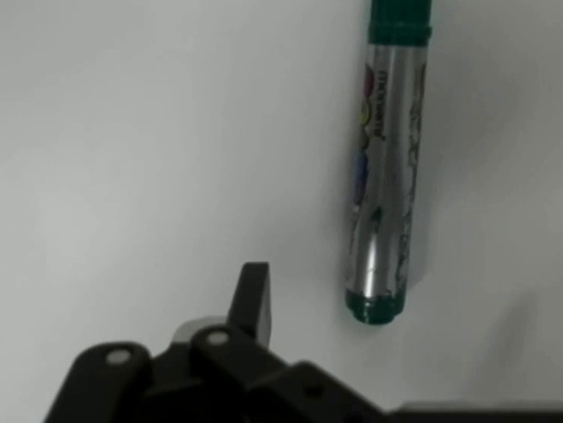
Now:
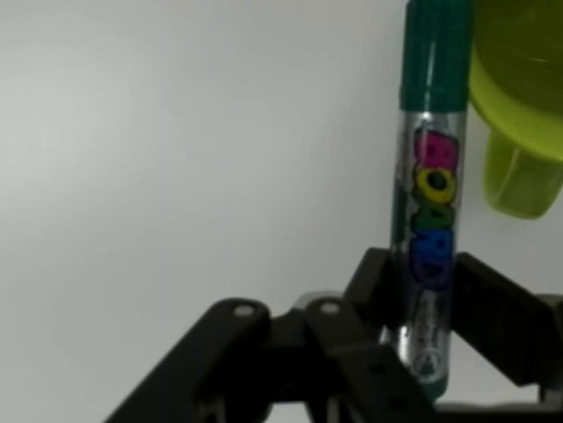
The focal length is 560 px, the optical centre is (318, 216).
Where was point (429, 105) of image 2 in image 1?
moved
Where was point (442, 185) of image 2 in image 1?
moved
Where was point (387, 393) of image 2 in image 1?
on the gripper
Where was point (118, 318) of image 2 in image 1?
out of view
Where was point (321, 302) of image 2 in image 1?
on the gripper
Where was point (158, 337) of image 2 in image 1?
out of view
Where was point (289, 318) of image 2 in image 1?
on the gripper
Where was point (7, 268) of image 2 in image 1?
out of view
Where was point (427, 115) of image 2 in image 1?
moved
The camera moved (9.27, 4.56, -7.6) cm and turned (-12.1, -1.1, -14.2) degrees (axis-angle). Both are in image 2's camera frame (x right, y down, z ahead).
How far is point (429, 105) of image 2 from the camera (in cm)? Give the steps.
In image 1: it moved, so can't triangulate
Estimated depth ≈ 14.2 cm
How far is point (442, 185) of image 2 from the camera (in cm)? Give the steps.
In image 1: it moved, so can't triangulate
Estimated depth ≈ 14.6 cm
